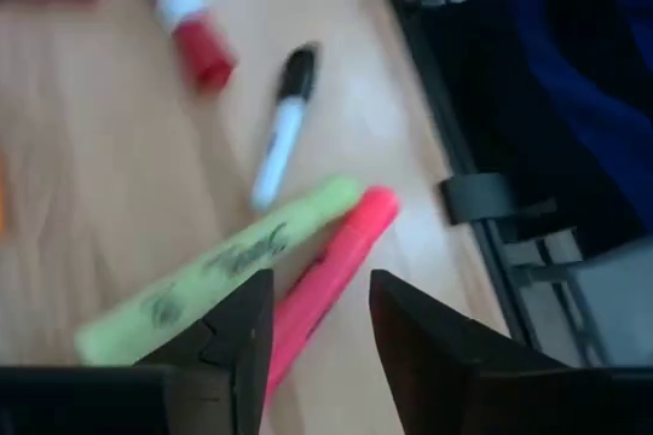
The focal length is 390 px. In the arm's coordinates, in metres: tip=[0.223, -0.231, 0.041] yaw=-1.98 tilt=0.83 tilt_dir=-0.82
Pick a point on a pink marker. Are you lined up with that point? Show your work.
Pink marker: at (301, 309)
Spot straight below the gripper: (280, 309)
Error right in the image ≈ 0.009 m
Error up in the image ≈ 0.000 m
Image right, in the arm's axes = (cos(yaw), sin(yaw)) = (cos(-1.98), sin(-1.98)) = (-0.398, -0.917)
Image up, in the arm's axes = (-sin(yaw), cos(yaw)) = (0.917, -0.398)
Move = error right * image right + error up * image up = 0.009 * (-0.398, -0.917) + 0.000 * (0.917, -0.398) = (-0.004, -0.008) m
Target = tip + move = (0.223, -0.231) + (-0.004, -0.008) = (0.219, -0.239) m
Length of the move = sqrt((-0.004)^2 + (-0.008)^2) = 0.009 m
Lined up (within 0.02 m)? 0.009 < 0.02, so yes
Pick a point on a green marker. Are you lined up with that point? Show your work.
Green marker: at (150, 318)
Spot straight below the gripper: (280, 309)
Error right in the image ≈ -0.043 m
Error up in the image ≈ -0.006 m
Image right, in the arm's axes = (cos(yaw), sin(yaw)) = (cos(-1.98), sin(-1.98)) = (-0.398, -0.917)
Image up, in the arm's axes = (-sin(yaw), cos(yaw)) = (0.917, -0.398)
Move = error right * image right + error up * image up = -0.043 * (-0.398, -0.917) + (-0.006) * (0.917, -0.398) = (0.012, 0.042) m
Target = tip + move = (0.223, -0.231) + (0.012, 0.042) = (0.235, -0.189) m
Length of the move = sqrt(0.012^2 + 0.042^2) = 0.044 m
Lined up (within 0.02 m)? 0.044 >= 0.02, so no
